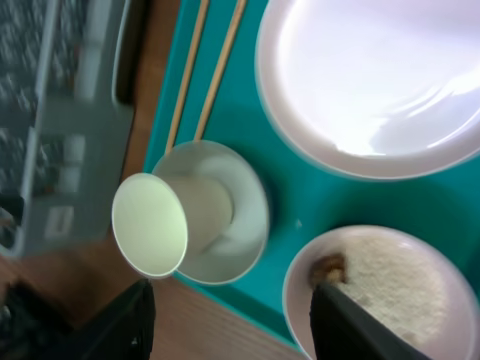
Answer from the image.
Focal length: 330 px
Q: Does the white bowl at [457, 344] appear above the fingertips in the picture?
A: No.
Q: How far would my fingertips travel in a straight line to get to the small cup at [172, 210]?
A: Estimated at 0.146 metres.
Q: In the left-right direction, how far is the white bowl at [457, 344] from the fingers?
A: That's 0.144 metres right.
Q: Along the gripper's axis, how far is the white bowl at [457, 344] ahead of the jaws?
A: 0.072 metres more.
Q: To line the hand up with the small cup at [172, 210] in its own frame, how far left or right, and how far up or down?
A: Shift 0.043 metres left and 0.047 metres down.
